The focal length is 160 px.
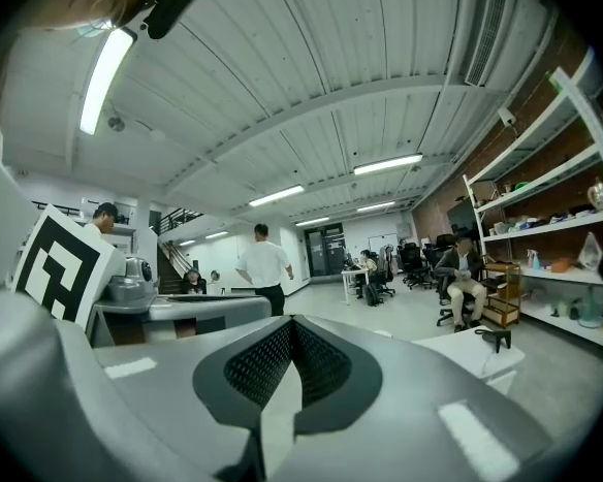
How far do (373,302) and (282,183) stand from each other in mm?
3170

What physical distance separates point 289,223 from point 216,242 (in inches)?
117.27

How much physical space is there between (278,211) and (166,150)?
3596 millimetres

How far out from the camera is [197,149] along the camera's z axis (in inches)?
71.05

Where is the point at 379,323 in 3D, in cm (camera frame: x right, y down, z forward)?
(121.2, 127.3, 213.3)

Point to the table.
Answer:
(473,358)

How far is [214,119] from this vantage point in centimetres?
142.0

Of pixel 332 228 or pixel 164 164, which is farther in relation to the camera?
pixel 332 228

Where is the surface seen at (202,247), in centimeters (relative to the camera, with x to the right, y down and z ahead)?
(-411.6, 25.9, 588.7)

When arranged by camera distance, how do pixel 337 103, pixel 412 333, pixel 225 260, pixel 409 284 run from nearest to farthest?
pixel 337 103, pixel 412 333, pixel 409 284, pixel 225 260

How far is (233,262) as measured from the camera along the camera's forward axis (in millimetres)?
5410

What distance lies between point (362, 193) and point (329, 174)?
172.9 centimetres

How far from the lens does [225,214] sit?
4.106m

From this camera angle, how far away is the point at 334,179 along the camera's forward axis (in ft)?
10.806

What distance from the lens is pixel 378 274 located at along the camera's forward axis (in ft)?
11.171

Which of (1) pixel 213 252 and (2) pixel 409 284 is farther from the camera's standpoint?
(1) pixel 213 252

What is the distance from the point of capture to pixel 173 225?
586.6cm

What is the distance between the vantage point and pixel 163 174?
2.076 metres
